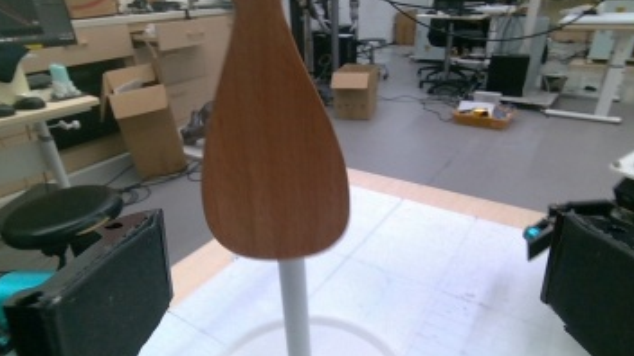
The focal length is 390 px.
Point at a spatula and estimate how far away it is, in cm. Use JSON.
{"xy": [272, 142], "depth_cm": 19.6}
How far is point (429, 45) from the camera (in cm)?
460.2
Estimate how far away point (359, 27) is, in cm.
445.6
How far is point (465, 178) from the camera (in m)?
2.145
